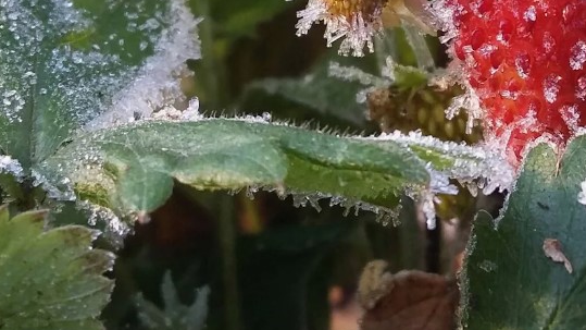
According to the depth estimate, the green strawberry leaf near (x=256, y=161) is 8.6 cm from the camera.
